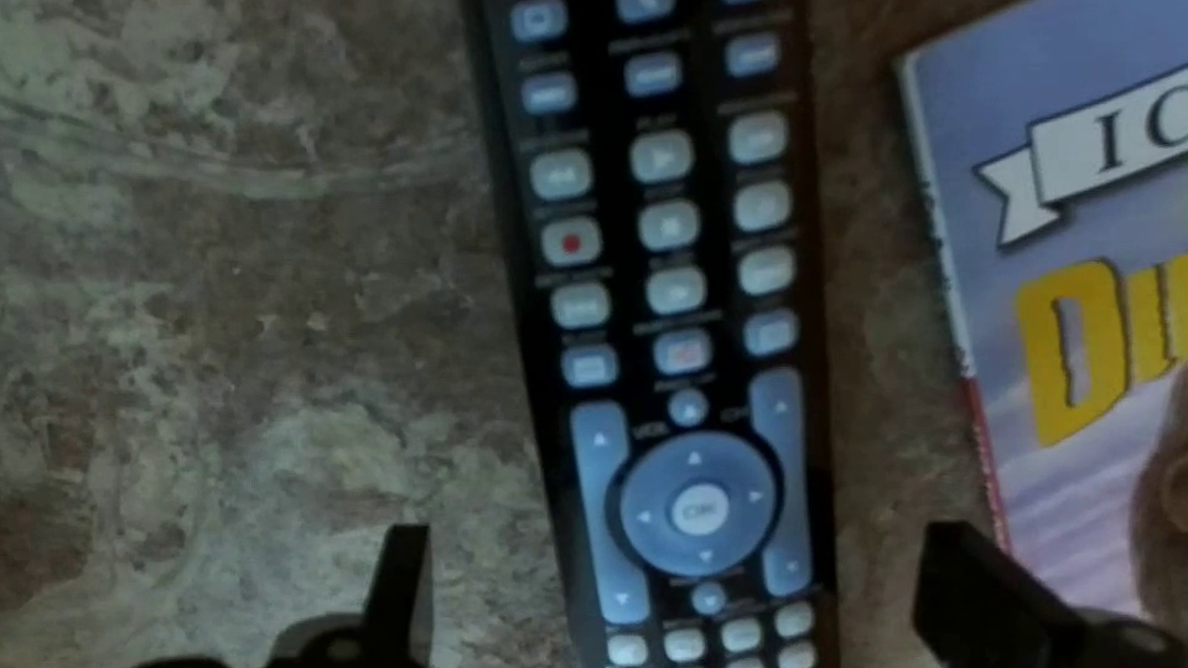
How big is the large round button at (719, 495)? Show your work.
Actual size: about 2.5 cm
Endpoints: (624, 532), (774, 475)
Size in pixels = sqrt((774 - 624)^2 + (532 - 475)^2) = 160 px
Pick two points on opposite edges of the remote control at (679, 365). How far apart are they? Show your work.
Actual size: about 4.6 cm
Endpoints: (525, 376), (826, 355)
Size in pixels = sqrt((826 - 525)^2 + (376 - 355)^2) = 302 px
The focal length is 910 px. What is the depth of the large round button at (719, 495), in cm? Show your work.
Distance from the camera = focal length * actual size / size in pixels = 910 * 2.5 / 160 = 14.2 cm
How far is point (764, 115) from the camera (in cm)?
12.3
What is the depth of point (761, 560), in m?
0.150
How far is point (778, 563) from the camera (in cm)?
15.0
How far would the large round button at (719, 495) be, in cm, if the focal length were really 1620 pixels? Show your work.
Distance from the camera = focal length * actual size / size in pixels = 1620 * 2.5 / 160 = 25.3 cm
